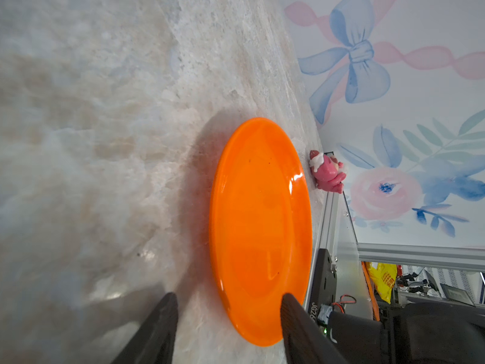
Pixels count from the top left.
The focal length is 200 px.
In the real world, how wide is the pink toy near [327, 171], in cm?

5.3

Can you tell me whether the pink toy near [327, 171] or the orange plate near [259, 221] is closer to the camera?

orange plate

